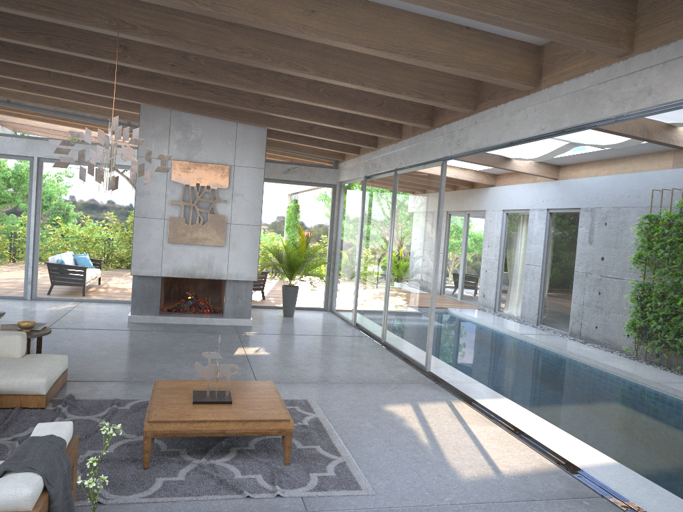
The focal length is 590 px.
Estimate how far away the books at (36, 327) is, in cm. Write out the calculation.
Endpoints: (19, 330), (43, 323)
Real size ≈ 27.5 cm
Size in the image = √((43 - 19)² + (330 - 323)²) = 25 px
Depth = focal length × real size / size in the image = 590 × 27.5 / 25 = 649.0 cm
